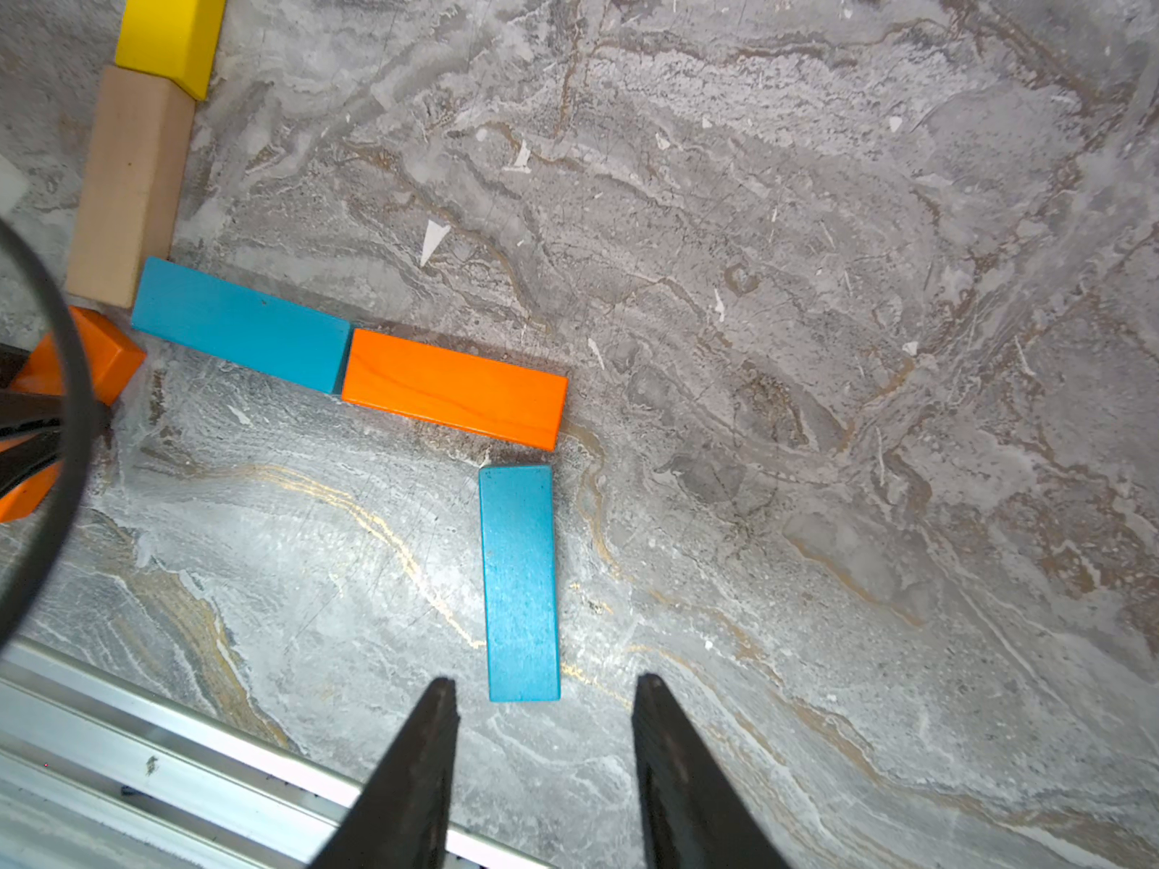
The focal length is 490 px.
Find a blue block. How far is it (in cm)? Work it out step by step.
Position in the image: (194, 309)
Edges: (138, 291), (346, 360)
Size in pixels = sqrt((346 - 138)**2 + (360 - 291)**2) = 219 px
Physical size ~ 9.1 cm
Distance from the camera = focal length * physical size / size in pixels = 490 * 9.1 / 219 = 20.4 cm
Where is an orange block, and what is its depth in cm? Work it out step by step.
Position in the image: (421, 381)
Edges: (348, 364), (561, 415)
Size in pixels = sqrt((561 - 348)**2 + (415 - 364)**2) = 219 px
Physical size ~ 8.9 cm
Distance from the camera = focal length * physical size / size in pixels = 490 * 8.9 / 219 = 19.9 cm
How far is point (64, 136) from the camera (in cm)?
21.8
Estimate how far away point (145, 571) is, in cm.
21.8
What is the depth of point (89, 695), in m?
0.220
